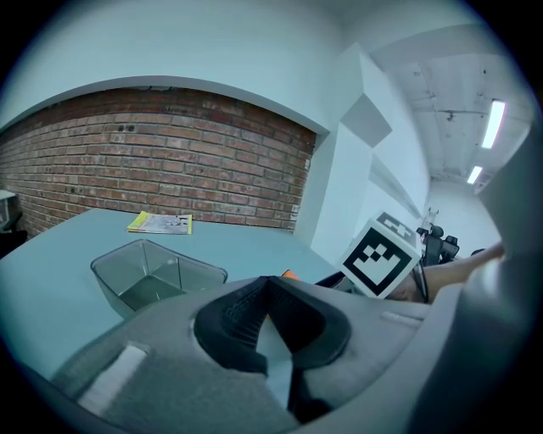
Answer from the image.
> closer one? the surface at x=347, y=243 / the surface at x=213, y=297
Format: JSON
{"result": "surface at x=213, y=297"}
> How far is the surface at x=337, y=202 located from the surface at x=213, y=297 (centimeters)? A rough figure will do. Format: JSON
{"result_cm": 81}
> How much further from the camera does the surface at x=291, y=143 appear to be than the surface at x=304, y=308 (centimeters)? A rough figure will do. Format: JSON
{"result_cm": 66}
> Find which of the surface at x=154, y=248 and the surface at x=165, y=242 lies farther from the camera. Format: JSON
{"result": "surface at x=165, y=242"}
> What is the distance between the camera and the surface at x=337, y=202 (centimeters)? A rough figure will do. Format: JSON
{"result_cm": 73}
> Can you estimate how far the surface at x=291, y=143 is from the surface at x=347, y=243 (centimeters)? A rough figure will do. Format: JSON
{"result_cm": 82}
